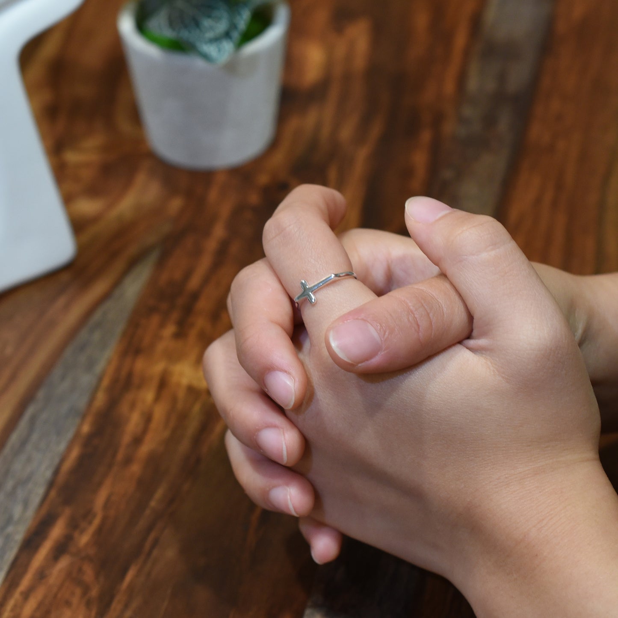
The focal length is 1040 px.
Report the depth value at the silver ring at (319, 285). [cm] A rough figure will do. Leave out the unit.
Answer: 29
Estimate the distance between the camera and point (263, 312). [cm] A rough figure will do. Leave out the unit.
Answer: 30
Find the depth of point (386, 336). [cm] A rough figure will do. Leave out the unit.
Answer: 27
Need the farther of point (485, 499) and point (155, 469) from the camera.
Answer: point (155, 469)
Please determine how far apart the silver ring at (319, 285) and point (155, 469) are. [cm] A rough figure will do. Leave out the unit.
Answer: 9
